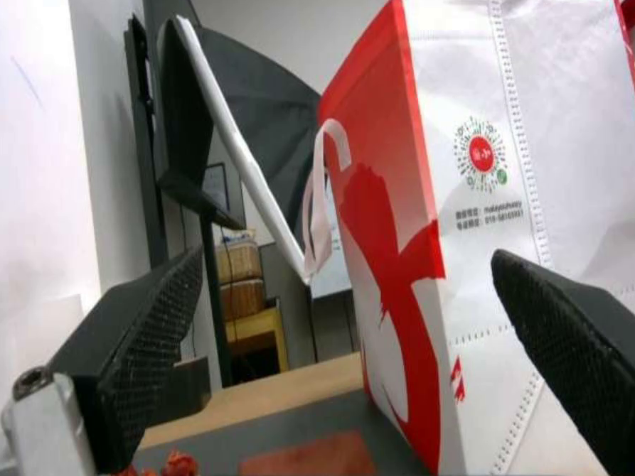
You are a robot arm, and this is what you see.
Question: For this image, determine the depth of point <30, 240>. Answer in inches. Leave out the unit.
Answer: 33.6

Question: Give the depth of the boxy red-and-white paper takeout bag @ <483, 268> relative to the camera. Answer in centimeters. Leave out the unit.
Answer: 27.0

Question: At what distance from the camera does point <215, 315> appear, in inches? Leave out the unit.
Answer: 58.2

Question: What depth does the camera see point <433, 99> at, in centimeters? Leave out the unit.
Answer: 26.6

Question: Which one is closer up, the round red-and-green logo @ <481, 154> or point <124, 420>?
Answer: point <124, 420>

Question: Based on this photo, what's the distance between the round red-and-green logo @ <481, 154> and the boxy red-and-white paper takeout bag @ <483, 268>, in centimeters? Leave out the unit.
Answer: 6.8

